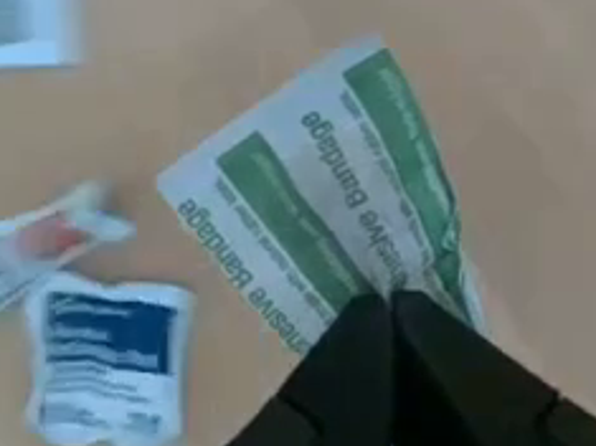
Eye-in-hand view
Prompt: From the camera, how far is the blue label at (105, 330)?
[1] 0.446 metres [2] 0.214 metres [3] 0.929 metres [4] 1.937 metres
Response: [2] 0.214 metres

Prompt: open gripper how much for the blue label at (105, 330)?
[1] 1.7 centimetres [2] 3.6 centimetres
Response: [1] 1.7 centimetres

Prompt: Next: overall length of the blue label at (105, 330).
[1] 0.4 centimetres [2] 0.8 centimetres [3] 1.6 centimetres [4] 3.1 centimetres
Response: [4] 3.1 centimetres

